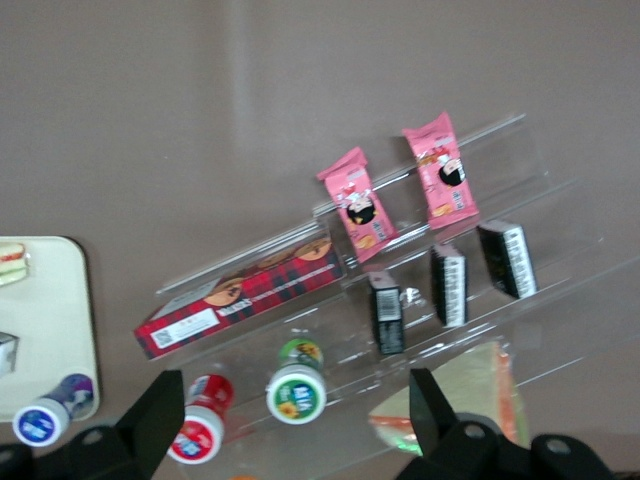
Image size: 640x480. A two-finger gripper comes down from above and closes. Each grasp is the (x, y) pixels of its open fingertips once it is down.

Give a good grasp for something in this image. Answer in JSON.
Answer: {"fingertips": [[407, 193], [463, 155]]}

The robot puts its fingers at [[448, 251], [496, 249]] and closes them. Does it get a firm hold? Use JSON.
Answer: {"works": false, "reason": "finger_hits_object"}

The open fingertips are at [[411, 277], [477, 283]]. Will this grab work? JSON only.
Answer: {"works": true}

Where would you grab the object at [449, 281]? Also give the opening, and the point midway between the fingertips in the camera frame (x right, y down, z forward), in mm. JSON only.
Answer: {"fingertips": [[418, 286], [471, 286]], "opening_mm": 58, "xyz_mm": [128, 49, 410]}

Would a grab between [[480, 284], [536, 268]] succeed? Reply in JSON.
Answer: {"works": true}

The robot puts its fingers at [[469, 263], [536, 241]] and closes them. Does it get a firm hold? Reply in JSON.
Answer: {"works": true}

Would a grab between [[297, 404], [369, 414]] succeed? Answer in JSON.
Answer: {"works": false, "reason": "finger_hits_object"}

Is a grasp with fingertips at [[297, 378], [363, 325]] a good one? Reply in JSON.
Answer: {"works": false, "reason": "finger_hits_object"}

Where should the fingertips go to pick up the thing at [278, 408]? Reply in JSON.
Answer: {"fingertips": [[259, 379], [335, 386]]}

